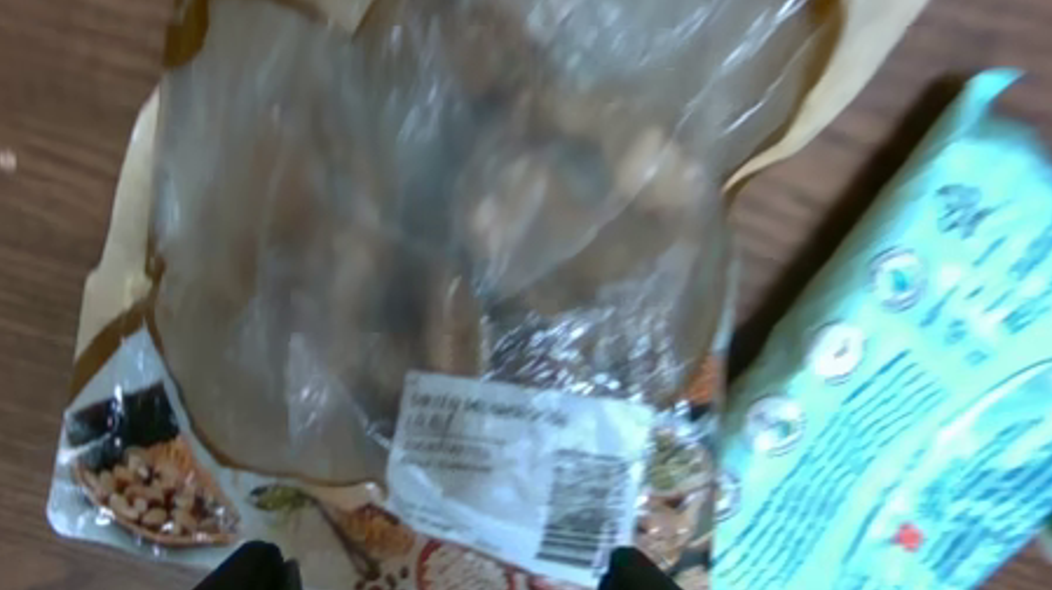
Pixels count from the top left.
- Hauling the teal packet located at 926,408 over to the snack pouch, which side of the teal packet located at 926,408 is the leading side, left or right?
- Left
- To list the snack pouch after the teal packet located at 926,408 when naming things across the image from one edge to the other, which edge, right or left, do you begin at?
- Right
